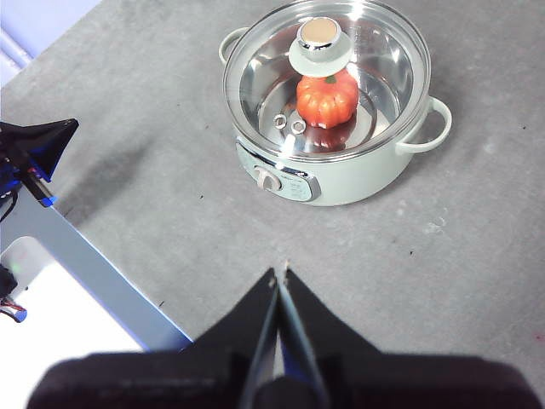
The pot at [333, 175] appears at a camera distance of 0.425 m.
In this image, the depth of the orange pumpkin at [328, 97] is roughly 0.467 m.
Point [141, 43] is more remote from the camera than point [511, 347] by 0.288 m.
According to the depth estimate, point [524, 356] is 0.421 m from the camera.
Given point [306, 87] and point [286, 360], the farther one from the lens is point [306, 87].
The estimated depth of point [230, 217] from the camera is 0.545 m.
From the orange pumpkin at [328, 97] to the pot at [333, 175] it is 0.106 m.
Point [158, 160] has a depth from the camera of 0.603 m.
